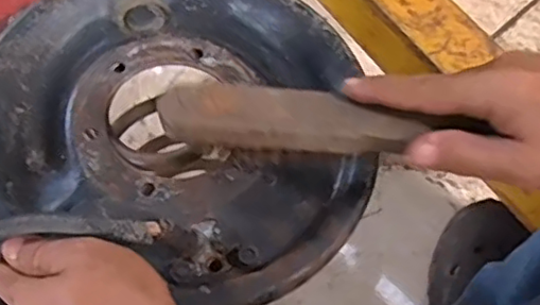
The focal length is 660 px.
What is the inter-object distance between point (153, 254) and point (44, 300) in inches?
2.86

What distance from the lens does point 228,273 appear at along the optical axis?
0.40 meters

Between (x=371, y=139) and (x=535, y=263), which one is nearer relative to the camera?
(x=371, y=139)

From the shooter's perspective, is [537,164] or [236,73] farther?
[236,73]

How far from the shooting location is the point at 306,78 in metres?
0.49

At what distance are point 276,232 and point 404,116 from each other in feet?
0.35

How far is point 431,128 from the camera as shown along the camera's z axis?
37.5 centimetres

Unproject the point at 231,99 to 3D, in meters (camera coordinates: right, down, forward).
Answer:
(-0.023, -0.031, 0.385)

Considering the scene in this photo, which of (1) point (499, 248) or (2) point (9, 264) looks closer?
(2) point (9, 264)

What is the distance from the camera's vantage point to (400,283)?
28.25 inches

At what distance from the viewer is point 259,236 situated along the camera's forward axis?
0.41 m

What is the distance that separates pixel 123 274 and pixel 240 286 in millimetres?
79

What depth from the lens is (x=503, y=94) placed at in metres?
0.35

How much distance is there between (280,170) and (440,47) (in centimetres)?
29.2

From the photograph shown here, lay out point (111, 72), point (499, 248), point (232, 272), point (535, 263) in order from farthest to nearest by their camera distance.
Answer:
point (499, 248) → point (535, 263) → point (111, 72) → point (232, 272)

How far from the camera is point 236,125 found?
1.239 ft

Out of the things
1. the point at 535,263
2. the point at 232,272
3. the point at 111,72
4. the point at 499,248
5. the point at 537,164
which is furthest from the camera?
the point at 499,248

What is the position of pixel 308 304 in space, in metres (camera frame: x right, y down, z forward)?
(0.040, 0.161, 0.702)

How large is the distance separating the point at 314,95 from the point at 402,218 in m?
0.38

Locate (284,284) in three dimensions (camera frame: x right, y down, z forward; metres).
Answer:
(0.009, 0.079, 0.394)

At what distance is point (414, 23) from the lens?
0.66 m

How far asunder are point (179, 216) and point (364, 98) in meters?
0.14

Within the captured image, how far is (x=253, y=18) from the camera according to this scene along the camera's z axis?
1.650ft
